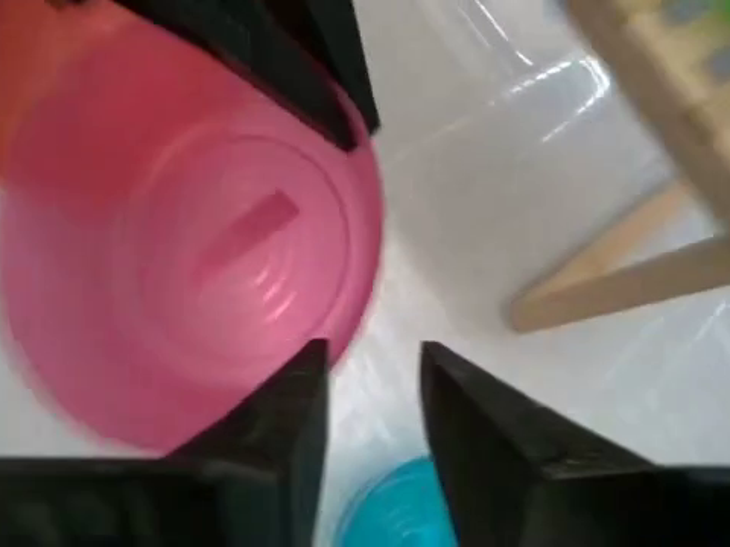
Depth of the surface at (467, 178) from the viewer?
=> The surface at (467, 178) has a depth from the camera of 40.0 cm.
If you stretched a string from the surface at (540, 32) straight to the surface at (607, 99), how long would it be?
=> Between the surface at (540, 32) and the surface at (607, 99), the distance is 8.9 cm.
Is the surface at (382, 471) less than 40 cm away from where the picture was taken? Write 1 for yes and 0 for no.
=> 1
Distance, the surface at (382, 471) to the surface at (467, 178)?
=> The estimated distance from the surface at (467, 178) to the surface at (382, 471) is 23.1 cm.
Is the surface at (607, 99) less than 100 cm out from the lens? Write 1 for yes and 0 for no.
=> 1
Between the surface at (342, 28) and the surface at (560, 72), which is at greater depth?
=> In this photo, of the surface at (342, 28) and the surface at (560, 72), the more distant one is the surface at (560, 72).
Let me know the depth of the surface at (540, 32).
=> The depth of the surface at (540, 32) is 46.8 cm.
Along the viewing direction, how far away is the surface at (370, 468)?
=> The distance from the camera to the surface at (370, 468) comes out to 31.1 cm.
